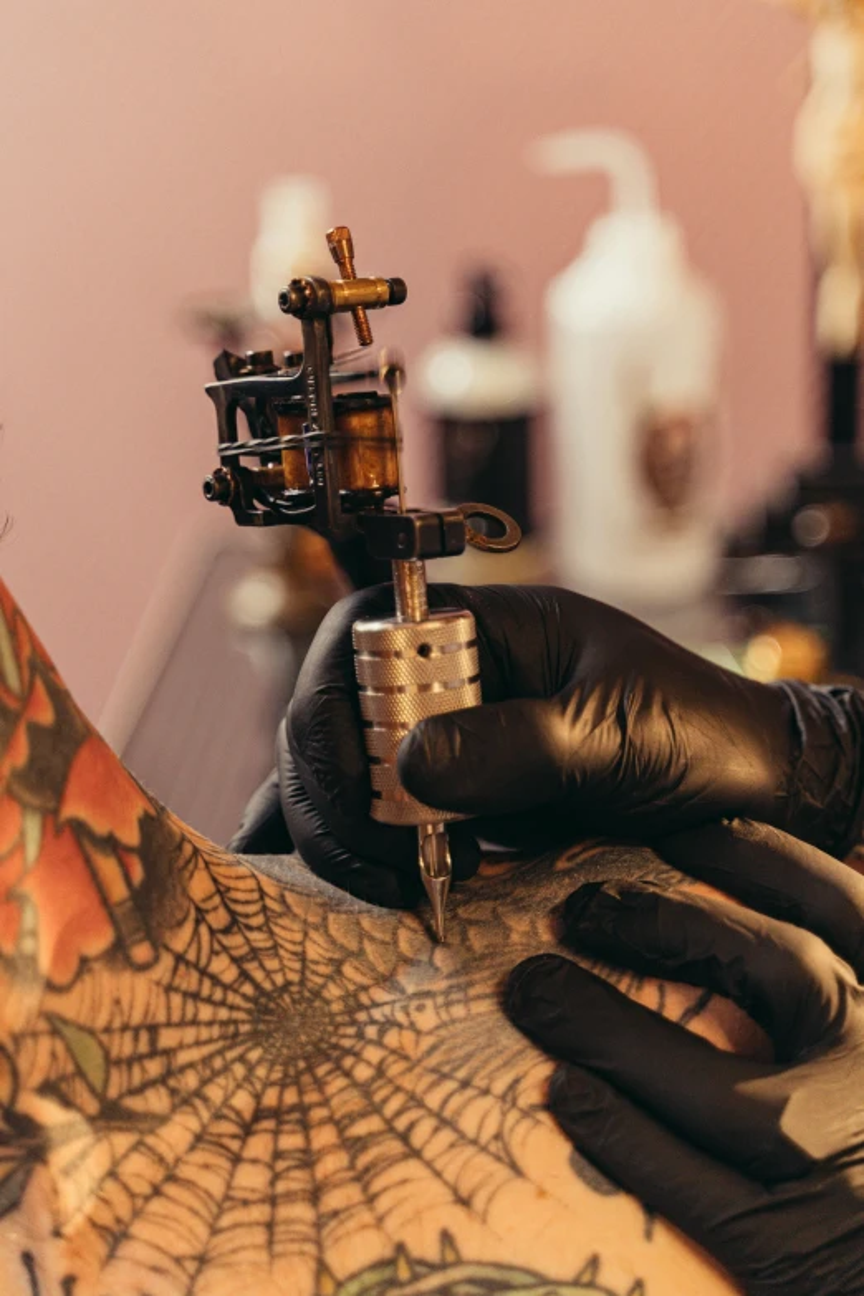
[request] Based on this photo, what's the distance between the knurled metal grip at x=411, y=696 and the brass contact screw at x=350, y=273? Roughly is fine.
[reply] ~104 mm
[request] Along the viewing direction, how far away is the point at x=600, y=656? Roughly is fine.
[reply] ~565 mm
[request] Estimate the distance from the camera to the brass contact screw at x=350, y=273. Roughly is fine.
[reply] ~516 mm
